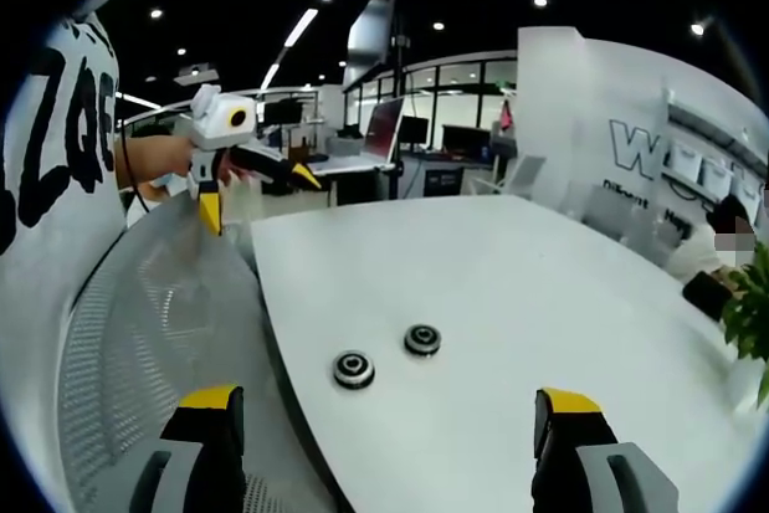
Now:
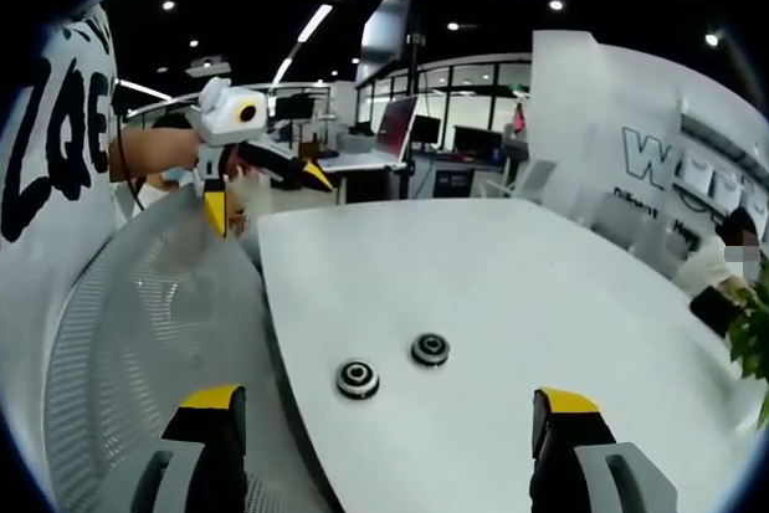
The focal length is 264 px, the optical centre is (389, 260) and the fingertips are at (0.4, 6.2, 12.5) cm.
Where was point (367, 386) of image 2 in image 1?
[362, 376]
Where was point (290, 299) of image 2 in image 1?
[285, 298]
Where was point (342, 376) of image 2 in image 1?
[338, 367]
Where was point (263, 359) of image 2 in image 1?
[262, 359]
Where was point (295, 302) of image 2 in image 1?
[290, 300]
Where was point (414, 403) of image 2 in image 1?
[409, 393]
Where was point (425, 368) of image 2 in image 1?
[418, 358]
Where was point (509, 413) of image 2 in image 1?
[504, 402]
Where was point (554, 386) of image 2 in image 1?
[556, 387]
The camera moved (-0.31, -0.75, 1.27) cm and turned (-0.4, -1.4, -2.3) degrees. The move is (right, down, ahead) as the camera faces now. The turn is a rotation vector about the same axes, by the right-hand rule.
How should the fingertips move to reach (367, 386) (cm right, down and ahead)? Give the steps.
In image 1: (362, 376)
Lens distortion: too large to triangulate
Depth ≈ 22.7 cm
Right of the camera ≈ -2.1 cm
Down from the camera ≈ 11.8 cm
Offset = (right, down, depth) - fingertips = (-2.1, 11.8, 22.7) - (0.4, 6.2, 12.5) = (-2.5, 5.6, 10.2) cm
Would closing now pinch that exact spot? no
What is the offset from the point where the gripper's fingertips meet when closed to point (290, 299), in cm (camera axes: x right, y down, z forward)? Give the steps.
In image 1: (285, 298)
Lens distortion: small
Without the rotation = (285, 298) rotated by (0.4, 1.4, 2.3) degrees = (291, 292)
Disparity in y = 292 - 299 = -7 px, too small to triangulate
Depth ≈ 35.2 cm
Right of the camera ≈ -14.1 cm
Down from the camera ≈ 5.5 cm
Offset = (right, down, depth) - fingertips = (-14.1, 5.5, 35.2) - (0.4, 6.2, 12.5) = (-14.5, -0.7, 22.7) cm
Would closing now pinch that exact spot? no
